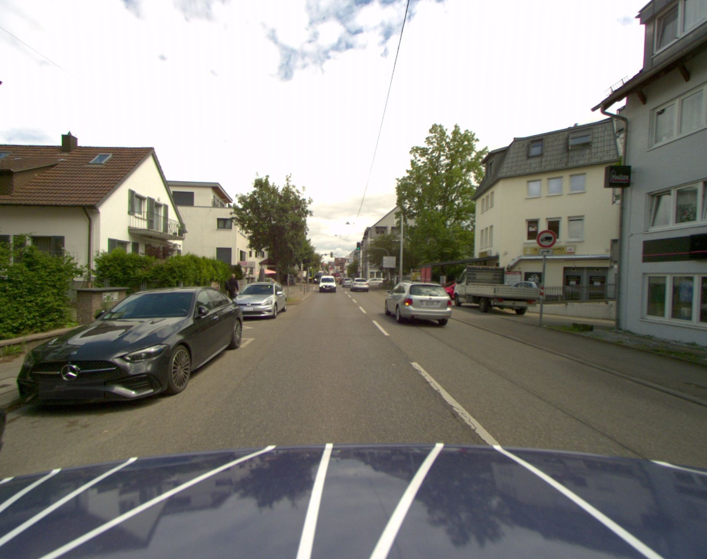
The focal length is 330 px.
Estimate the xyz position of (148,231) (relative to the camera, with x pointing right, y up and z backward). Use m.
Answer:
(-11.01, 2.53, -16.62)

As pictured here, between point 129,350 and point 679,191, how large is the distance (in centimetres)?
1425

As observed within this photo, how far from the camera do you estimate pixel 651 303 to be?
11912 mm

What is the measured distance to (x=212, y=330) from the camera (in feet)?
18.6

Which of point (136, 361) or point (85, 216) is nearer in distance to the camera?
point (136, 361)

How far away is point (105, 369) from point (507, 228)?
26416mm

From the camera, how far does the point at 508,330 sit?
11.2m

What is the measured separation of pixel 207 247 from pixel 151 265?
59.1ft

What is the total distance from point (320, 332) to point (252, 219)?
9.56 metres

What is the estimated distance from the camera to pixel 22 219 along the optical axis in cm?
1413

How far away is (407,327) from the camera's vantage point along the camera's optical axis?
1120 centimetres

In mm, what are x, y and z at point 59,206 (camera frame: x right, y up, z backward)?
(-13330, 3291, -13751)

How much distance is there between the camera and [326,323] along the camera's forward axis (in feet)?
39.1

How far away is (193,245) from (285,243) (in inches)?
600

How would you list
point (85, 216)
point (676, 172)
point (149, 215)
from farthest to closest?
point (149, 215)
point (85, 216)
point (676, 172)

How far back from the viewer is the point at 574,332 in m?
11.2

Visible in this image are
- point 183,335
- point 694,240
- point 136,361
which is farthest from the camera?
point 694,240

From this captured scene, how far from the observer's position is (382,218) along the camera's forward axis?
2601 inches

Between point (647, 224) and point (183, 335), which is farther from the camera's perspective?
point (647, 224)

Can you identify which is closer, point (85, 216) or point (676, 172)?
point (676, 172)

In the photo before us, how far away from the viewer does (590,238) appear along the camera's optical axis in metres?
22.6

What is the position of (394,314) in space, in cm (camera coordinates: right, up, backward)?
(146, -131, -1236)

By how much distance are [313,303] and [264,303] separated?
862 centimetres
